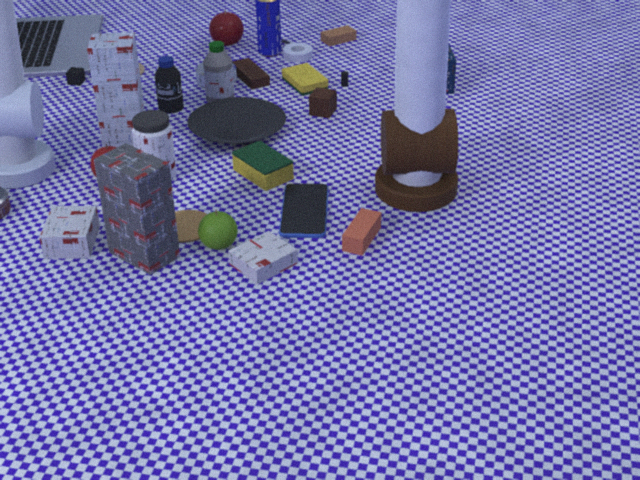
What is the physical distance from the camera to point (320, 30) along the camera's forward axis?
2.321m

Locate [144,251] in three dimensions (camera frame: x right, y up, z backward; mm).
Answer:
(-269, -18, -1512)

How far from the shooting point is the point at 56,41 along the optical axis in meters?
2.257

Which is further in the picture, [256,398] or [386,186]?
[386,186]

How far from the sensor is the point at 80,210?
161.1 centimetres

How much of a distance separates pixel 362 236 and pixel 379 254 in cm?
4.1

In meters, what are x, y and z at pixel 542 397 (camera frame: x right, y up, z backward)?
(0.293, -0.208, -1.300)

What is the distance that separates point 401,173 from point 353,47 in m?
0.664

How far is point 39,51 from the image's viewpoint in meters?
2.211

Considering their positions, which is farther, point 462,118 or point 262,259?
point 462,118

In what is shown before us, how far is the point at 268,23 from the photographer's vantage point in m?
2.152

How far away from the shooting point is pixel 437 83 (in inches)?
62.26

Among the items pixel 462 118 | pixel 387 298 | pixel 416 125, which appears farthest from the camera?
pixel 462 118

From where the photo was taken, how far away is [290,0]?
248.1cm

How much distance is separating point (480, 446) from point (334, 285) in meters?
0.379

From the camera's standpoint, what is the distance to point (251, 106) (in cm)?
197.6

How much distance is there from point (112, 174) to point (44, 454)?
44.0 centimetres
